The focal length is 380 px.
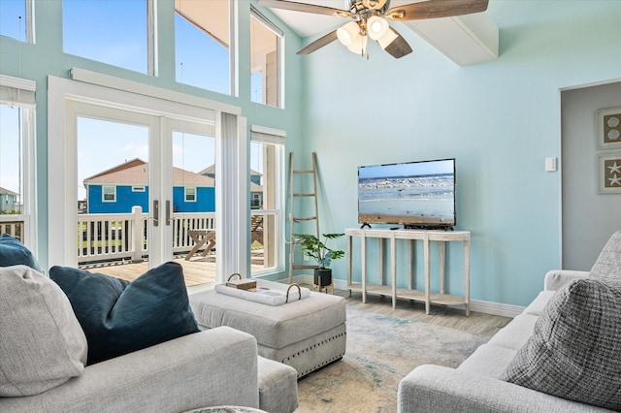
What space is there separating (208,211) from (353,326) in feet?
7.05

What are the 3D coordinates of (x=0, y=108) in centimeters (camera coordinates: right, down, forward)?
(-244, -77, 295)

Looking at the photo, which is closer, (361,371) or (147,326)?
(147,326)

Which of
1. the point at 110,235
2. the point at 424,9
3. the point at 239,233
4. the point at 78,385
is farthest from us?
the point at 239,233

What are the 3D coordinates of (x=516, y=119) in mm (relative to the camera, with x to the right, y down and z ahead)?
(2018, -850, 3680)

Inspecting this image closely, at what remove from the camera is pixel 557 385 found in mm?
958

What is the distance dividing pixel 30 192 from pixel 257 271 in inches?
104

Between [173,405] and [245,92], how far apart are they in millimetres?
4126

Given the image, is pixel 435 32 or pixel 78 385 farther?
pixel 435 32

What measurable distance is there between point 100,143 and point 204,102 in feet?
3.84

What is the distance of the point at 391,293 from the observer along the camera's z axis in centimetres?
414

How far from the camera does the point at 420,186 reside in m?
4.12

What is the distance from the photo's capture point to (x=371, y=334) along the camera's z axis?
3232mm

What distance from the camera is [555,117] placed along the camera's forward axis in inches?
137

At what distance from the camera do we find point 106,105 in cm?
355

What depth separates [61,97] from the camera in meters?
3.16

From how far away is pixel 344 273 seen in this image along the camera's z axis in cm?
501

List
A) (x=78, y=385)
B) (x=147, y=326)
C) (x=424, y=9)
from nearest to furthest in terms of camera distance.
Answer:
(x=78, y=385), (x=147, y=326), (x=424, y=9)

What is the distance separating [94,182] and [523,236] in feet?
13.6

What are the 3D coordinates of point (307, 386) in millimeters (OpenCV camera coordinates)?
(-21, 1113, 2324)

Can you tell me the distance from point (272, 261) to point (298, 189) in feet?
3.57

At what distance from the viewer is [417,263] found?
429 cm
